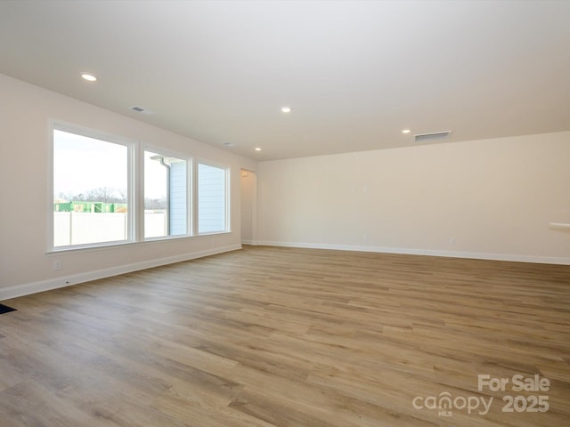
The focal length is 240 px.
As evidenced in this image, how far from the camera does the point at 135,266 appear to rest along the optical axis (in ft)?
14.0

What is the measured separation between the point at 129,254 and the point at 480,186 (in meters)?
7.35

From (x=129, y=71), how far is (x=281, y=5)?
196 cm

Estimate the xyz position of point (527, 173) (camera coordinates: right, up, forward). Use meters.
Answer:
(5.17, 0.84, 5.20)

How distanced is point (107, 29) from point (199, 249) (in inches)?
169

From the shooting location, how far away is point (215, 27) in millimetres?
2104

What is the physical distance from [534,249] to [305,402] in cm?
651

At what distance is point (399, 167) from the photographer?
6230mm

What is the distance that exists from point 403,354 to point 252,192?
676 cm

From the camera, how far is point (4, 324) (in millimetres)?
2188

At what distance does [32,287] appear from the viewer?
10.0 ft

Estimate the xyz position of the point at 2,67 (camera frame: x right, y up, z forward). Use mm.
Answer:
(-3116, 1614, 2689)

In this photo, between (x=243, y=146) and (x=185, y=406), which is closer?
(x=185, y=406)

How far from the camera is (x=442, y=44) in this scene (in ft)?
7.61

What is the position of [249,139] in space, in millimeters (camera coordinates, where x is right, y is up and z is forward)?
(-782, 1653, 5426)

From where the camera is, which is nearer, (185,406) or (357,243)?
(185,406)

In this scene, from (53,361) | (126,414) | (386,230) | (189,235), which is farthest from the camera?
(386,230)

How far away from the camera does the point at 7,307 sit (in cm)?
259

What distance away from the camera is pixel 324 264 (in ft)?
15.9

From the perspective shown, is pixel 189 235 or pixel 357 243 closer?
pixel 189 235

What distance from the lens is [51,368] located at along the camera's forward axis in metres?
1.57

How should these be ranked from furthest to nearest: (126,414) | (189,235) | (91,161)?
(189,235) > (91,161) > (126,414)

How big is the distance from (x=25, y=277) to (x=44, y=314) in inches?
41.3
